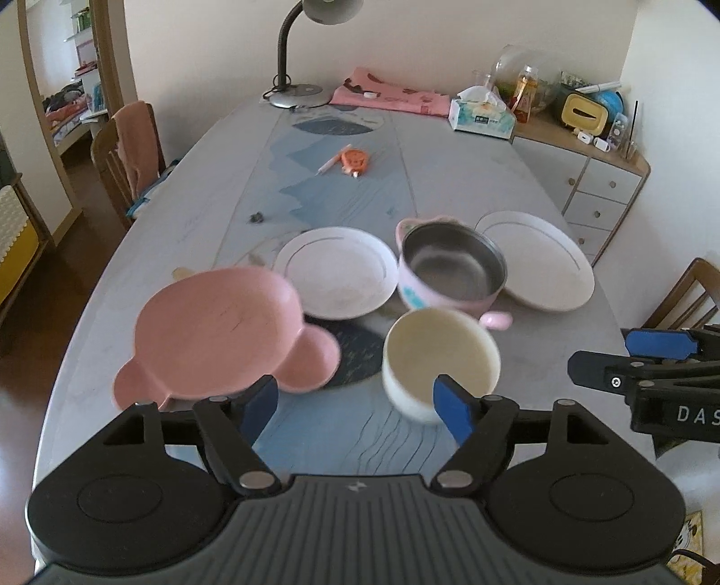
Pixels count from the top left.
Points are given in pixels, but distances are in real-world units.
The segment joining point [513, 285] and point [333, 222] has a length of 29 centimeters.
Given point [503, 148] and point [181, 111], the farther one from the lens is point [181, 111].
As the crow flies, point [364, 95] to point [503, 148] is 45 centimeters.
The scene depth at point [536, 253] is 49 centimeters.
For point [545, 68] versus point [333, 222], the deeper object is point [545, 68].
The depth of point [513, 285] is 46 centimeters.
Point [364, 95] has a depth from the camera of 91 centimeters.
